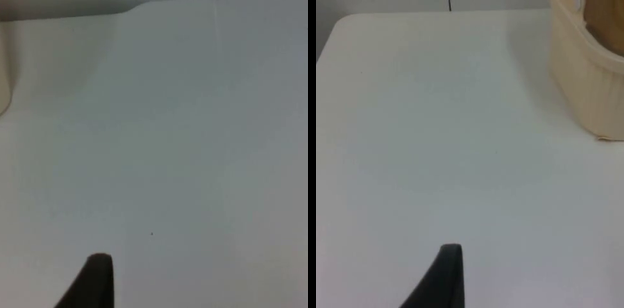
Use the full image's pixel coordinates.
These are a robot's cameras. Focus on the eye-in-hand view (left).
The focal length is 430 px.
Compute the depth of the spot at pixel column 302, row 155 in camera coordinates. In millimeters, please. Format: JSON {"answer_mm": 499}
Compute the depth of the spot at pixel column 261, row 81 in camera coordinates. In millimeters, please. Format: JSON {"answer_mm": 592}
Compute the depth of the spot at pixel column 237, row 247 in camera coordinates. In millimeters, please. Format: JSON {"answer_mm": 423}
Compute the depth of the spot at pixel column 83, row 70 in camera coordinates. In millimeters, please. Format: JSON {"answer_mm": 630}
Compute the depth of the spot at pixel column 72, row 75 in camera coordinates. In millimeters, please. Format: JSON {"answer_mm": 625}
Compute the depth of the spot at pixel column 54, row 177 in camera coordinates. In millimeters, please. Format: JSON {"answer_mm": 495}
